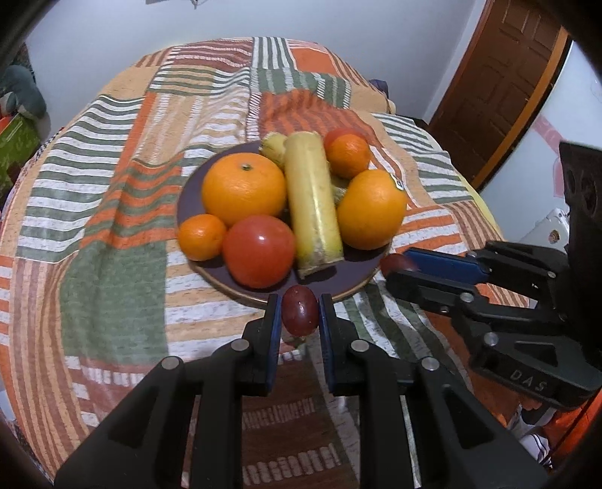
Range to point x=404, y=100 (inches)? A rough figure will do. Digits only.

62

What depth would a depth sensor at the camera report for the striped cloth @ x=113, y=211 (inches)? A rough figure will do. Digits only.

6

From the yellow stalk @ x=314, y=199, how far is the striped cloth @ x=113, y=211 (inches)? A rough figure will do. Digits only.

7

